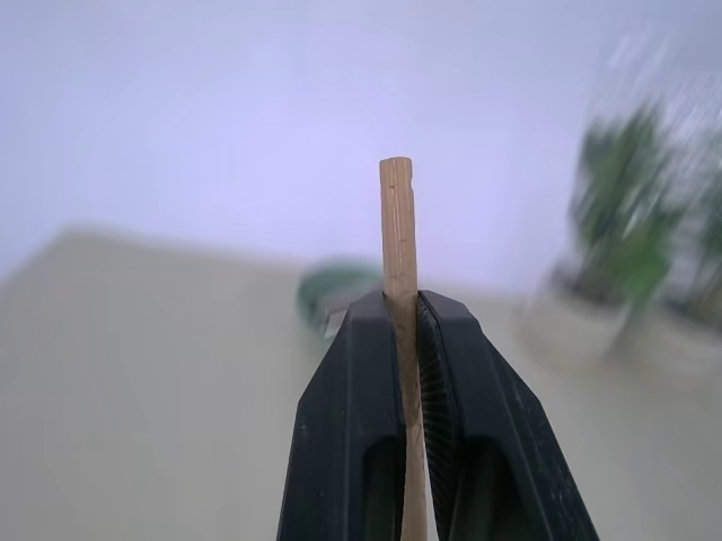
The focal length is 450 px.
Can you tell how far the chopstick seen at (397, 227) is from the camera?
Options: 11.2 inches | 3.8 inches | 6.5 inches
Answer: 3.8 inches
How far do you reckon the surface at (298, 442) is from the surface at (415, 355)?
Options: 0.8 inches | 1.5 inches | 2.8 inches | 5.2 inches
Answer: 1.5 inches
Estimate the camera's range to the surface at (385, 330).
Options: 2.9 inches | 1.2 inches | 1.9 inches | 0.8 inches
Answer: 2.9 inches
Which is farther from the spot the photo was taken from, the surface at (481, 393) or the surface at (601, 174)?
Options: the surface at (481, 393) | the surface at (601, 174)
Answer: the surface at (601, 174)
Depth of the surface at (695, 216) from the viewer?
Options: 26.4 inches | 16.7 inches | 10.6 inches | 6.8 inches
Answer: 16.7 inches
